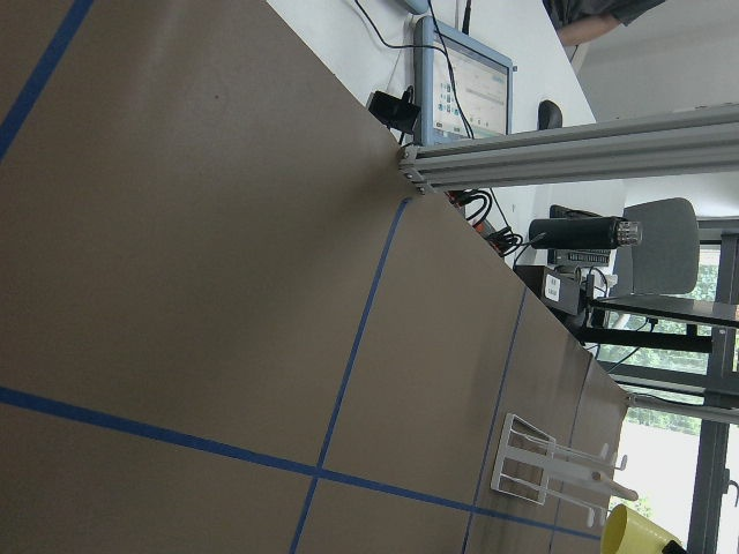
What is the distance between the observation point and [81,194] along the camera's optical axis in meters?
0.39

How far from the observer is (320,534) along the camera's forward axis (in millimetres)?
600

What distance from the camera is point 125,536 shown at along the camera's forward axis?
428 mm

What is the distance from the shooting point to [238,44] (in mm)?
488

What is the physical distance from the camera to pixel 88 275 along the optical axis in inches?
15.68

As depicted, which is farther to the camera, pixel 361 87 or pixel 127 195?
pixel 361 87

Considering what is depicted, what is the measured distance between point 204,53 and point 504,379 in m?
0.71

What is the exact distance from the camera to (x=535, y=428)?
1040 millimetres

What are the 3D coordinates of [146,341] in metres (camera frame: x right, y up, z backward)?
(-0.181, -0.049, -0.434)

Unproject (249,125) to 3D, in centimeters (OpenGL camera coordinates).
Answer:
(-11.2, 14.5, -50.2)

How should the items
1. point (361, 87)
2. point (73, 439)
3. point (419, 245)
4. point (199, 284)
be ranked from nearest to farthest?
point (73, 439) < point (199, 284) < point (419, 245) < point (361, 87)

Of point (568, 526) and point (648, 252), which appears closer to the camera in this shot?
point (568, 526)

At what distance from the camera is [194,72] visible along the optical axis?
0.46 m

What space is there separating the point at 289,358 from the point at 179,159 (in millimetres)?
222

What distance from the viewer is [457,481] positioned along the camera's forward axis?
0.83 m

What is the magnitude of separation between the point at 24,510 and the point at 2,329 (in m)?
0.13

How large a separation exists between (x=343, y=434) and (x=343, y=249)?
0.21 m

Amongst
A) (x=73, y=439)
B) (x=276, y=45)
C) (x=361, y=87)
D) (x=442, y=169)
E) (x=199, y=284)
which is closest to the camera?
(x=73, y=439)

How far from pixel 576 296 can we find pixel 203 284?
1048 mm

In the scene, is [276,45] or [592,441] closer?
[276,45]

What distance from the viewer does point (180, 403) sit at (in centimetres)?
46.0

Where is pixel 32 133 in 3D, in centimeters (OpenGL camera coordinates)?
(-23.0, 10.0, -36.6)

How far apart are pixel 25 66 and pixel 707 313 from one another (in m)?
1.20
